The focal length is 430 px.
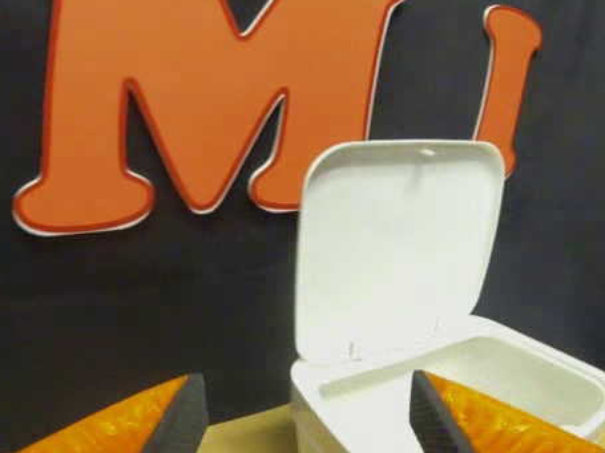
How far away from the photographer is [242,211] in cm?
43.0

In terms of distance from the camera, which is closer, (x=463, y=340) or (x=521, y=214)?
(x=463, y=340)

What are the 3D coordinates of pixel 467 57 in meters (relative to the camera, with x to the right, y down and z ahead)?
(0.221, -0.253, 0.496)

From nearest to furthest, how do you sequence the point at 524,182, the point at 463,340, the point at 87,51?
the point at 87,51, the point at 463,340, the point at 524,182

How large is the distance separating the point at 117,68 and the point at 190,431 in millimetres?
310

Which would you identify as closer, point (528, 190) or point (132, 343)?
point (132, 343)

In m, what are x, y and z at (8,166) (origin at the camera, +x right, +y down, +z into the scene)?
(-0.252, -0.053, 0.298)

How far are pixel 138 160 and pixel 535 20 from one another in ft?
2.180

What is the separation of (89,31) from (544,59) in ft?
2.265

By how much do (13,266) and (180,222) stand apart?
0.172 metres

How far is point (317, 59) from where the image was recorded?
0.383 m

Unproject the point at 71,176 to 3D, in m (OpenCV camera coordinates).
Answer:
(-0.201, -0.046, 0.327)

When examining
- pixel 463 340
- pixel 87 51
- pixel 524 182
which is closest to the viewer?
pixel 87 51

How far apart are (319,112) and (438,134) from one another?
17.9 cm

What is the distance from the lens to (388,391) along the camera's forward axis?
0.380 m

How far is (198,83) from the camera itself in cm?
34.2

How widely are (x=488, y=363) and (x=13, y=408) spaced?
0.523 metres

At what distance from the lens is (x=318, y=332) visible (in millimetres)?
344

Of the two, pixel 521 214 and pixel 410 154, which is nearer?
pixel 410 154

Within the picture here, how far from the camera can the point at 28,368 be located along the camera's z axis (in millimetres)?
362

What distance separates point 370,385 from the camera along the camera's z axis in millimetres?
363

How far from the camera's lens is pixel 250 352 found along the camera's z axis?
1.656 feet

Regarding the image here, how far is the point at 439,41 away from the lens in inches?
18.19
